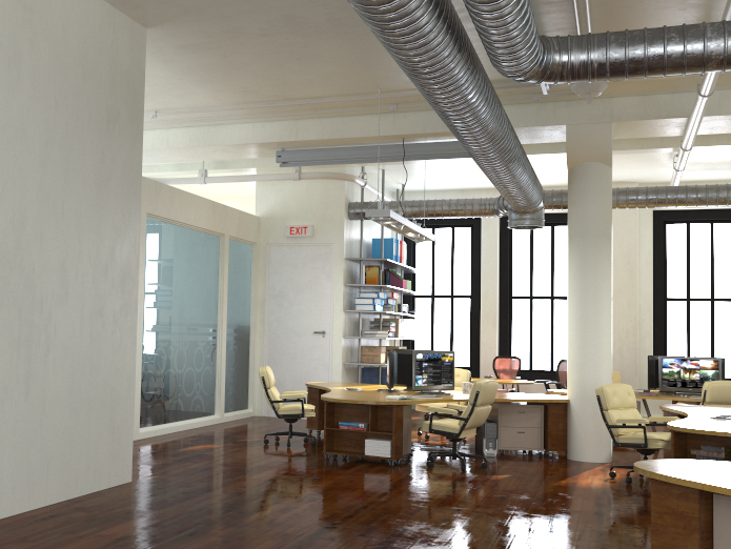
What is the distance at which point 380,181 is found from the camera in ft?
60.2

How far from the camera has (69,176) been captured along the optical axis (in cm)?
763

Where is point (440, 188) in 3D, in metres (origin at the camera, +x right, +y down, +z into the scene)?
(1.44, -1.72, 19.26)

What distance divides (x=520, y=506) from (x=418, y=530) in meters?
1.65

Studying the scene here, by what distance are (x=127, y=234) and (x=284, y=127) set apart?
4.85 m

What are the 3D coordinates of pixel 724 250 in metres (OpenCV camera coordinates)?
(8.98, -0.61, 25.90)

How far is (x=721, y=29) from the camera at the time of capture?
272 inches

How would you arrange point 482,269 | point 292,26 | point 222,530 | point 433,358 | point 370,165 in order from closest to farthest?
point 222,530 → point 292,26 → point 433,358 → point 370,165 → point 482,269

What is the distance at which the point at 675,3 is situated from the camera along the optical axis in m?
8.76

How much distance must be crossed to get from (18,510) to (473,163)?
11185mm

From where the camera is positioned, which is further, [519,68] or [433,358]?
[433,358]

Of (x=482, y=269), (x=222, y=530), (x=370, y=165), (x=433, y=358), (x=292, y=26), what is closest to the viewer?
(x=222, y=530)

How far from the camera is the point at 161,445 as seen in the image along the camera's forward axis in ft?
37.9

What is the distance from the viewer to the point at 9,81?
679cm

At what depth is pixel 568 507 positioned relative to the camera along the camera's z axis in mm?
8738

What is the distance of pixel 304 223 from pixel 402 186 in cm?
309

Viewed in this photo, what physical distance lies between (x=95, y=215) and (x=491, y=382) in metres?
5.03

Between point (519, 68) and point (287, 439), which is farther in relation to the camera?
point (287, 439)

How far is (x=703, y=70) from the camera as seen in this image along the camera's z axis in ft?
23.0

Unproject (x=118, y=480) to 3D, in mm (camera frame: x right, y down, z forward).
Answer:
(-2289, 1925, 8464)

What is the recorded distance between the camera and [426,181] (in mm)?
18349

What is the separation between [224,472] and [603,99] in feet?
21.3

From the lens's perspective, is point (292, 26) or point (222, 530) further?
point (292, 26)
